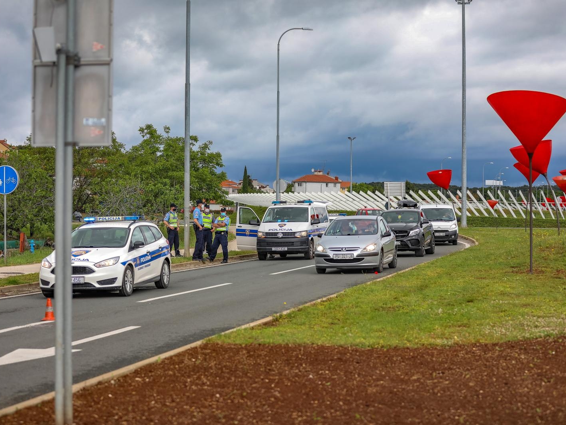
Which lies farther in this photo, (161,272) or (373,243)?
(373,243)

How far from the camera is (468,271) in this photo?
1686 cm

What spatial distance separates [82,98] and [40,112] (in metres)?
0.32

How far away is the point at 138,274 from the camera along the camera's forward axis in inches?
604

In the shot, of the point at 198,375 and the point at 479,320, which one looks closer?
the point at 198,375

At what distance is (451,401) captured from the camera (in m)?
5.33

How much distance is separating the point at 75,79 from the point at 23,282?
1270cm

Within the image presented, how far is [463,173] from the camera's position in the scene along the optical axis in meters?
45.6

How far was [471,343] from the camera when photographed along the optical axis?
7527mm

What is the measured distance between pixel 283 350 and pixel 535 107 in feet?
33.0

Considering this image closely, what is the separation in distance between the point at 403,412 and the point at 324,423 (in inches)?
24.2

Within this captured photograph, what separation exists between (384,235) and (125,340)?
12.2 metres

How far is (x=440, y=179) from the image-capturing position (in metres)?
55.7

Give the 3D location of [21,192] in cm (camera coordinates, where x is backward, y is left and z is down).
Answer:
(-3899, 1442, -111)

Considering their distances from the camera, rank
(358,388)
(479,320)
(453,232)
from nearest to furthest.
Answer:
(358,388), (479,320), (453,232)

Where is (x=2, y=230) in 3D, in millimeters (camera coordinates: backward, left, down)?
(-41065, 16274, 1029)

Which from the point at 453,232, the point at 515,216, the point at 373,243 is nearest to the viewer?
the point at 373,243

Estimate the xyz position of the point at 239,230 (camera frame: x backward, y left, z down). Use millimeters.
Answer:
(-27904, 1706, 712)

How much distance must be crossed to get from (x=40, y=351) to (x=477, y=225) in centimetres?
5243

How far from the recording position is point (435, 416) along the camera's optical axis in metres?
4.99

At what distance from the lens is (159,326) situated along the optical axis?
1032 centimetres

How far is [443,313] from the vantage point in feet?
32.6

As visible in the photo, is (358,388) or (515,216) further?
(515,216)
